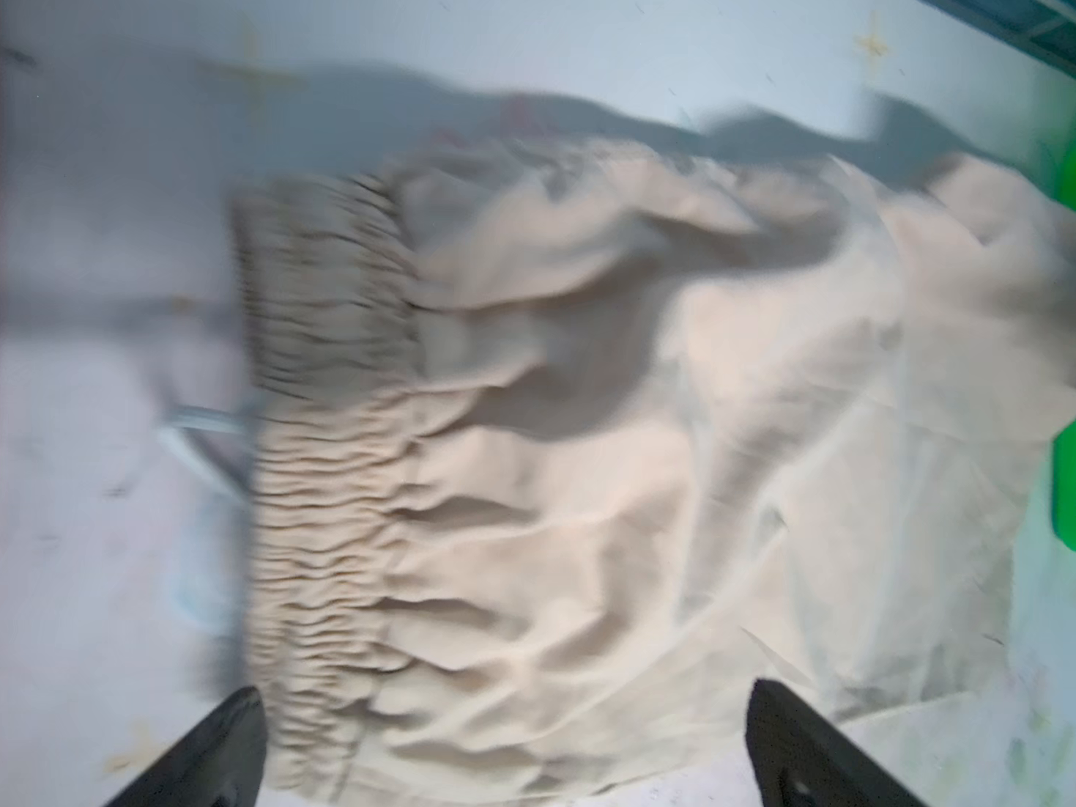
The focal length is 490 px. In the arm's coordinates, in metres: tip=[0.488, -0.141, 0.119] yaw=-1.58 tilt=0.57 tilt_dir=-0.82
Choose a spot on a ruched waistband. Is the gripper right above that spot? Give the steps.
Ruched waistband: pixel (322, 412)
Going straight down, the gripper lands at: (401, 555)
Error right in the image ≈ -0.023 m
Error up in the image ≈ 0.047 m
Image right, in the arm's axes = (cos(yaw), sin(yaw)) = (cos(-1.58), sin(-1.58)) = (-0.009, -1.000)
Image up, in the arm's axes = (-sin(yaw), cos(yaw)) = (1.000, -0.009)
Move = error right · image right + error up · image up = -0.023 · (-0.009, -1.000) + 0.047 · (1.000, -0.009) = (0.047, 0.023) m
New position = tip + move = (0.488, -0.141) + (0.047, 0.023) = (0.535, -0.118) m
Distance to move = √(0.047² + 0.023²) = 0.052 m
Lined up (within 0.02 m)? 0.052 ≥ 0.02, so no
